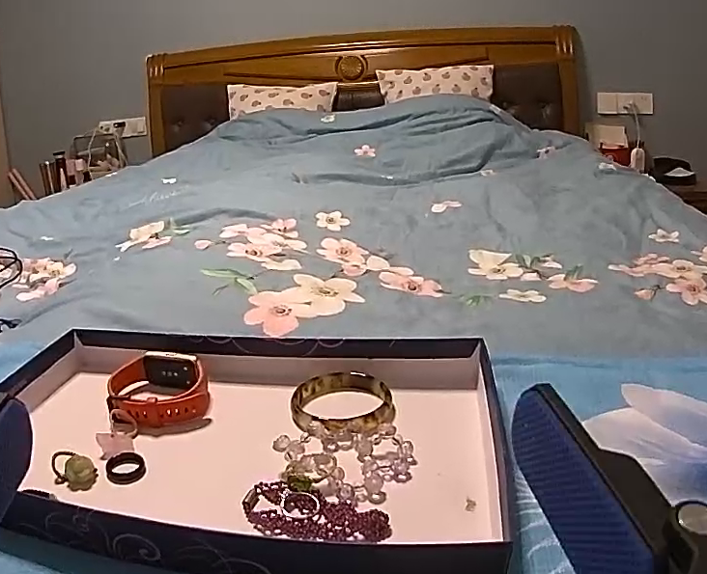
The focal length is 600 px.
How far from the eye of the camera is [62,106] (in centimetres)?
255.1

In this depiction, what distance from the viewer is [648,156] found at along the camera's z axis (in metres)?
2.242

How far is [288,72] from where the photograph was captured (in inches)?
88.78

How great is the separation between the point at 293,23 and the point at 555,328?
2.051 m

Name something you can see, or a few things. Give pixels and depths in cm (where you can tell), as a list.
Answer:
- orange-strapped smartwatch [159,386]
- white floor [198,485]: 29.3 cm
- amber mottled bangle [343,402]
- small green pendant [75,470]: 28.6 cm
- black ring [126,468]

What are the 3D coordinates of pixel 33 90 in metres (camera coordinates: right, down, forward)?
(-1.590, -0.978, 2.542)

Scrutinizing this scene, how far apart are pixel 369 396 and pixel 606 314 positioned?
410 millimetres

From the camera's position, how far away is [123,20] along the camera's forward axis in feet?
7.737

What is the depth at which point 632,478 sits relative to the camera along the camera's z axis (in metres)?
0.085

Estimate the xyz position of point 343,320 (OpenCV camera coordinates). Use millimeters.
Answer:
(-10, 36, 634)

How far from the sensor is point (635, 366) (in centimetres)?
37.9

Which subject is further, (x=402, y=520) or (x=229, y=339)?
(x=229, y=339)

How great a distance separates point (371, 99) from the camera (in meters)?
2.179

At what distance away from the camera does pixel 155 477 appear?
0.299m

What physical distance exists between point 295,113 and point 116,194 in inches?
35.46

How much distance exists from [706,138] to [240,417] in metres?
2.523

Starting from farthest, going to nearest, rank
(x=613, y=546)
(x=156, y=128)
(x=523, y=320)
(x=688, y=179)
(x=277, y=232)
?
(x=156, y=128)
(x=688, y=179)
(x=277, y=232)
(x=523, y=320)
(x=613, y=546)

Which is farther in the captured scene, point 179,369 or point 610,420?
point 179,369
